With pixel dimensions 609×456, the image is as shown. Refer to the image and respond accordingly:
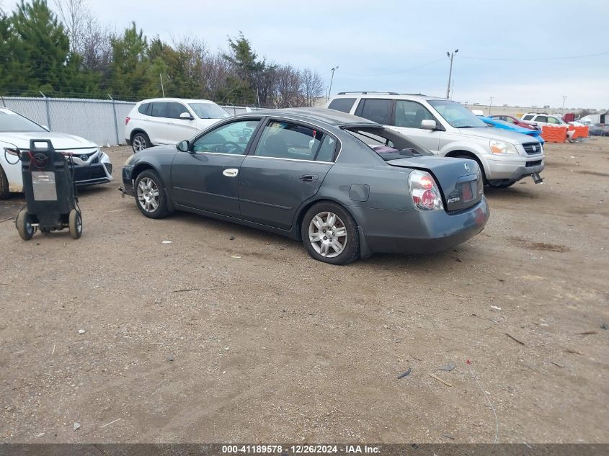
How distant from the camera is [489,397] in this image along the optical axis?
303cm

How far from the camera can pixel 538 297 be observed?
15.3 ft

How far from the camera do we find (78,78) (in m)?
25.2

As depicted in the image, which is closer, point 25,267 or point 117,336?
point 117,336

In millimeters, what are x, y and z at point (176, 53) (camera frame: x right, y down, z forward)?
(-9708, -13273, 36875)

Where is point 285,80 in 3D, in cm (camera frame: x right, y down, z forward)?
(-157, -1240, 4066)

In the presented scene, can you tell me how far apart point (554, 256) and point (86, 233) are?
237 inches

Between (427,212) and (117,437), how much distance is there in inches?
134

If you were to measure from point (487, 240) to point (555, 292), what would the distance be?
1900 millimetres

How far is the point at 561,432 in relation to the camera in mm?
2725

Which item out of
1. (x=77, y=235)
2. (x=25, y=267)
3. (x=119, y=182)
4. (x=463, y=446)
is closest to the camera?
(x=463, y=446)

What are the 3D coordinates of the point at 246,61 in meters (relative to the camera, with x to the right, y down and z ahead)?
(-4.70, -13.40, 39.00)

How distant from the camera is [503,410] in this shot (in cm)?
290

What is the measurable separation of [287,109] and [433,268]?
105 inches

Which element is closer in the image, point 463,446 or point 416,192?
point 463,446

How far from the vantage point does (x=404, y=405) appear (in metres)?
2.93

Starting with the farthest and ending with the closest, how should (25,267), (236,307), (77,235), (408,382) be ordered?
(77,235)
(25,267)
(236,307)
(408,382)

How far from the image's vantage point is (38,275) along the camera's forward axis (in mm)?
4875

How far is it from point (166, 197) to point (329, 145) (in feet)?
8.81

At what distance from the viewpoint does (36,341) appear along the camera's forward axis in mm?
3570

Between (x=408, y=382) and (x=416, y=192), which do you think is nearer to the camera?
(x=408, y=382)

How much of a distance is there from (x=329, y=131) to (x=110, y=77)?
28583mm

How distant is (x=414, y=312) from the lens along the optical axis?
4242mm
